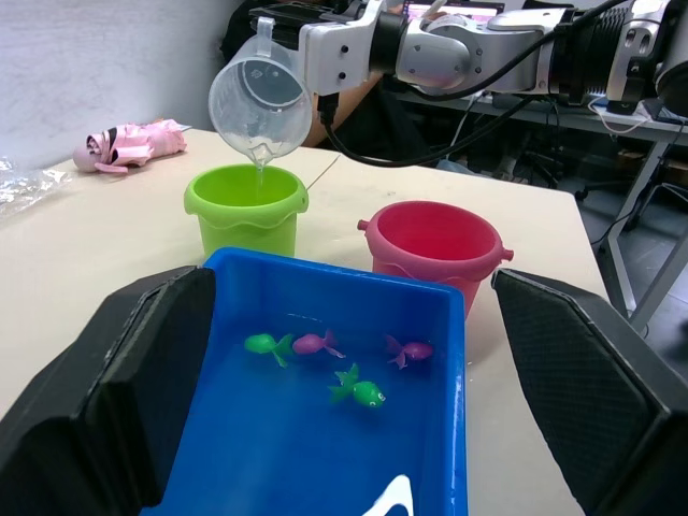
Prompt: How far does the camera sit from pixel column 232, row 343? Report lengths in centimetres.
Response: 33.9 centimetres.

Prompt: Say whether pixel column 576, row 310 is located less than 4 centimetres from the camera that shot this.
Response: No.

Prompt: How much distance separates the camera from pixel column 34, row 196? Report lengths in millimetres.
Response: 589 millimetres.

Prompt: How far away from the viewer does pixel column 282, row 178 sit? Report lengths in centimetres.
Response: 47.6 centimetres.

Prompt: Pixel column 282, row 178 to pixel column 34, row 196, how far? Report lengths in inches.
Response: 14.9 inches.

